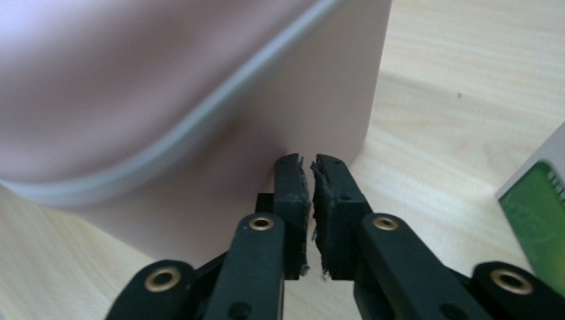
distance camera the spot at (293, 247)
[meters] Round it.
About 0.08 m.

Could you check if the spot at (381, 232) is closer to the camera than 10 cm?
yes

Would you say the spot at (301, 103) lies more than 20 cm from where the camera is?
no

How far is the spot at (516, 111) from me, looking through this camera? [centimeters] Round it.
Its depth is about 21 cm.

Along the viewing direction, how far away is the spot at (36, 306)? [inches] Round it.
It's 7 in away.

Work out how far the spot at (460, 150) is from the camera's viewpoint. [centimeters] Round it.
I'd estimate 20 cm.

